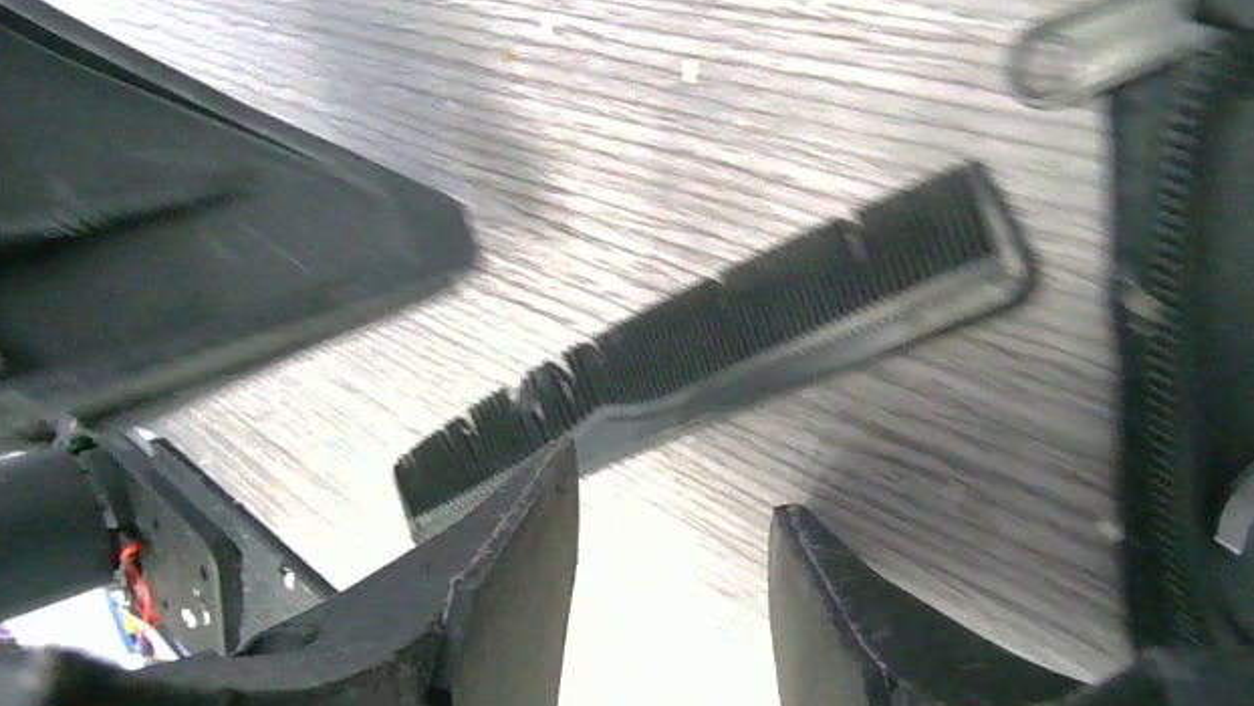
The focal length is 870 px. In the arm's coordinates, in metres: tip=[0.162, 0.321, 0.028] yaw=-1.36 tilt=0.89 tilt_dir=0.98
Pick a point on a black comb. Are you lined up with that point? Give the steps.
Black comb: pixel (871, 283)
Going straight down, the gripper lands at: (721, 494)
Gap right in the picture ~ 0.028 m
Gap up in the picture ~ 0.041 m
Picture right, in the arm's axes = (cos(yaw), sin(yaw)) = (cos(-1.36), sin(-1.36)) = (0.209, -0.978)
Picture up, in the arm's axes = (-sin(yaw), cos(yaw)) = (0.978, 0.209)
Move = gap right * picture right + gap up * picture up = 0.028 * (0.209, -0.978) + 0.041 * (0.978, 0.209) = (0.046, -0.019) m
Target = tip + move = (0.162, 0.321) + (0.046, -0.019) = (0.208, 0.302) m
Distance to move = sqrt(0.046**2 + (-0.019)**2) = 0.050 m
Lined up (within 0.02 m)? 0.050 >= 0.02, so no
